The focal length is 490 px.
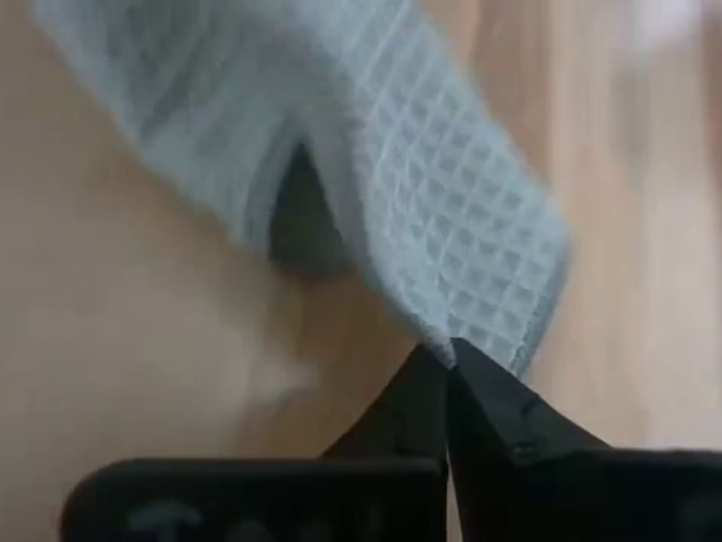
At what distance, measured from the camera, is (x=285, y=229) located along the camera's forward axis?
0.117m

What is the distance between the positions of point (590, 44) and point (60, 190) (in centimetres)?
19.3

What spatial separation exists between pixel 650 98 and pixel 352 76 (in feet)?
0.490

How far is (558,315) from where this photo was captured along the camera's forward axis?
146 millimetres

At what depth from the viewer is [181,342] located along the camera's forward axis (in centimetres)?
10.2

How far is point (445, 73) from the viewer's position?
0.142 metres

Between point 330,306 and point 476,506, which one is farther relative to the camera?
point 330,306

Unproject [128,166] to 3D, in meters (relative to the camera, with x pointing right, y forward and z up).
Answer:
(-0.050, 0.107, 0.022)

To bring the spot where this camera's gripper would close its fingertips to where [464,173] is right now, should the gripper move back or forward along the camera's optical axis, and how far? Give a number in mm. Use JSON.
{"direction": "forward", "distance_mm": 28}

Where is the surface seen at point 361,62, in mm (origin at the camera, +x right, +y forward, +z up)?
(0, 128, 55)

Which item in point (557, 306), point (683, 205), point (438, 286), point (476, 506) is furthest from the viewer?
point (683, 205)

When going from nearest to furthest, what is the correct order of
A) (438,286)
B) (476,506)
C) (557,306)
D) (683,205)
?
(476,506) < (438,286) < (557,306) < (683,205)

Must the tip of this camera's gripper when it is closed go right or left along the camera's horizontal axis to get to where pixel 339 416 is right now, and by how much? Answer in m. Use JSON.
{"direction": "left", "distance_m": 0.022}

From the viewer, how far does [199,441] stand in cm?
9.8

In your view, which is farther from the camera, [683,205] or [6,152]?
[683,205]

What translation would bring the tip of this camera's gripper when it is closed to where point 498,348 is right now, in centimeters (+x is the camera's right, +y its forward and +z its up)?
(1.9, 1.9, -0.2)

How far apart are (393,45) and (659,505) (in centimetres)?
13.0

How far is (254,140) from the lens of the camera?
4.60 inches

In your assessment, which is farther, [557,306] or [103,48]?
[557,306]

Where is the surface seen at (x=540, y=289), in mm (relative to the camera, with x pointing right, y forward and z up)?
(52, 137, -5)

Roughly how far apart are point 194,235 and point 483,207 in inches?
3.02

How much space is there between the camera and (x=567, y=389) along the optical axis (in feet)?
0.459

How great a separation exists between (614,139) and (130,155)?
167 millimetres

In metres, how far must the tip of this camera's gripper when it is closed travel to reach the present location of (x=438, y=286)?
0.022

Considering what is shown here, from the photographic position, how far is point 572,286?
15.2 centimetres

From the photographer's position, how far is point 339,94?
4.68 inches
